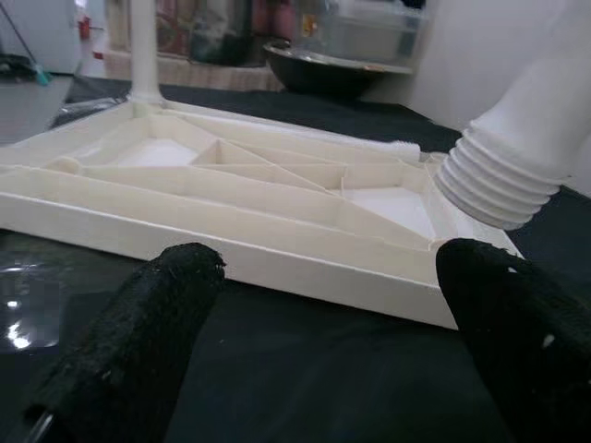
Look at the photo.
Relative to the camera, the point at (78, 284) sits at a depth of 0.277 meters.
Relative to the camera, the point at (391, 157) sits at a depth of 0.527 meters.
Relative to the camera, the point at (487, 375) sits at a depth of 0.078 meters.
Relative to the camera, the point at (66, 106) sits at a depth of 0.635 meters.
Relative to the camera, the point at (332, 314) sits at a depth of 0.292 meters.
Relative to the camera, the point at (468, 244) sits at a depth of 0.092 meters.
